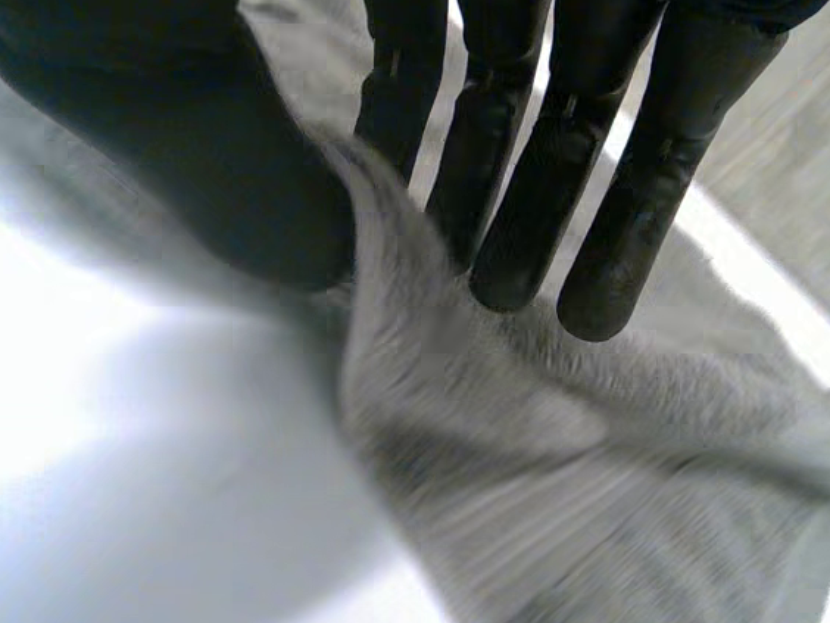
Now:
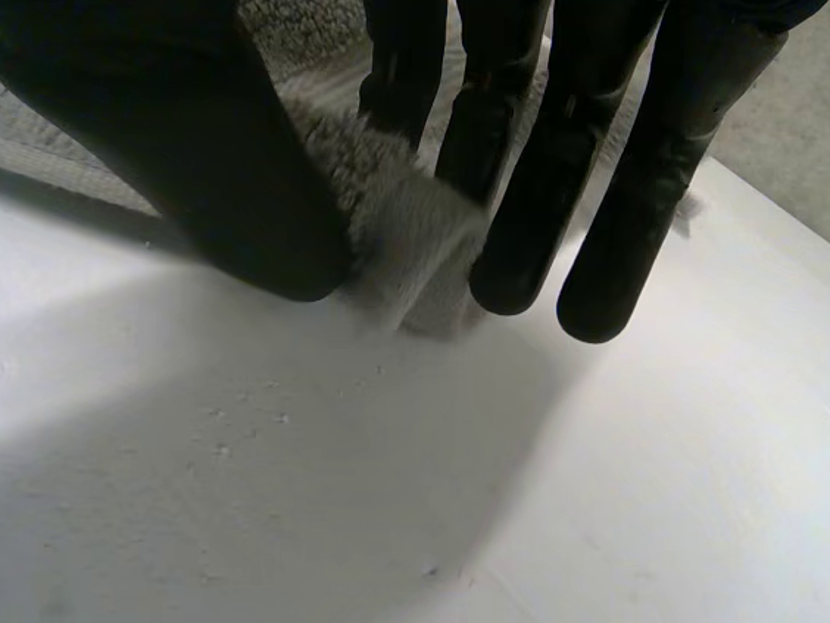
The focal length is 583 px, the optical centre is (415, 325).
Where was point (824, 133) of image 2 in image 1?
out of view
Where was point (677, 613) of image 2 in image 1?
out of view
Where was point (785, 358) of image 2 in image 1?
out of view
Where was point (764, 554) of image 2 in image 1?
out of view
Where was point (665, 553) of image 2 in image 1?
out of view
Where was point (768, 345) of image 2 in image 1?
out of view
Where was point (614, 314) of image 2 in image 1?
on the gripper
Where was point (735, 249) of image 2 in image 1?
out of view
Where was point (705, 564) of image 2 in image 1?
out of view
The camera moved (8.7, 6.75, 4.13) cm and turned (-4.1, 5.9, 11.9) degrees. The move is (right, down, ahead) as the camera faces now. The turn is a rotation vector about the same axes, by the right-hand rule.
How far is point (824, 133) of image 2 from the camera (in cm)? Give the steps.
Same point in image 1: out of view, so can't triangulate
Depth by eye ≈ 49.2 cm
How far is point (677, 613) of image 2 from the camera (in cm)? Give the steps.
Same point in image 1: out of view, so can't triangulate
Depth by eye ≈ 12.3 cm
